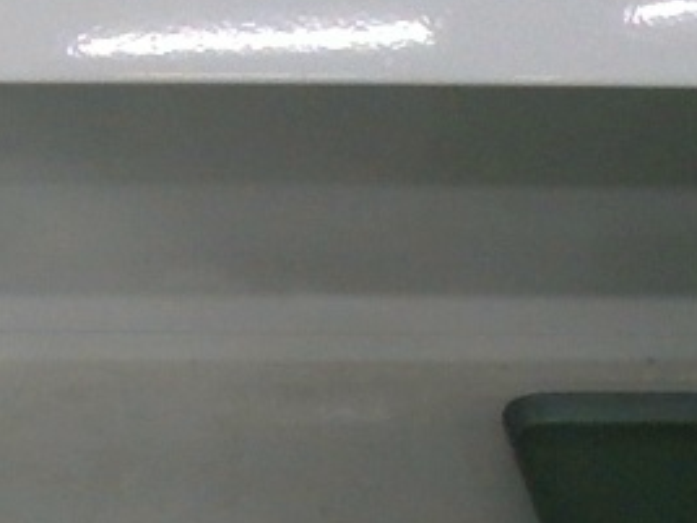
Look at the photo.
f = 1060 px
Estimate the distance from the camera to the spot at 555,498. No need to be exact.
About 0.54 m.
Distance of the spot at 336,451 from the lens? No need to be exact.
About 0.58 m.
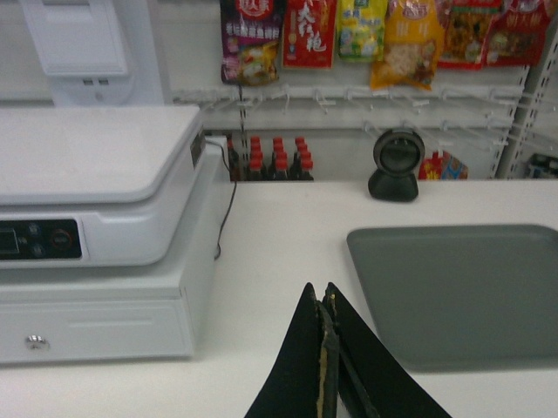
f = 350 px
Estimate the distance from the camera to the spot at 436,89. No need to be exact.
About 1.05 m.
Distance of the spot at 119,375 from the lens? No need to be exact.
About 0.34 m.
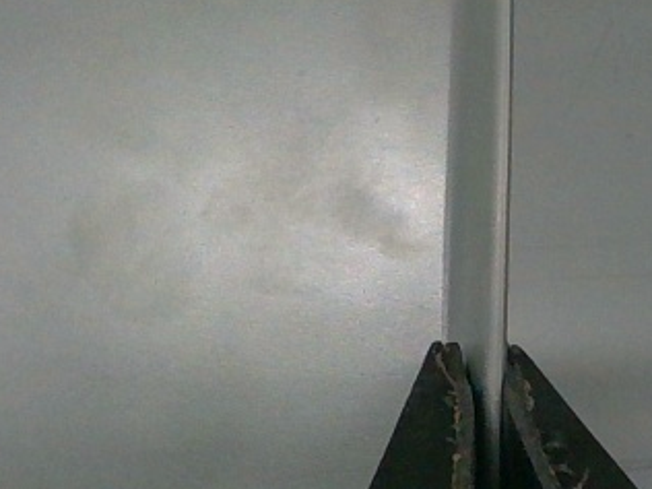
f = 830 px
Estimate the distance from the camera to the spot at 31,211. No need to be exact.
About 0.13 m.
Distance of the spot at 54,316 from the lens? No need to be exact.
About 0.12 m.
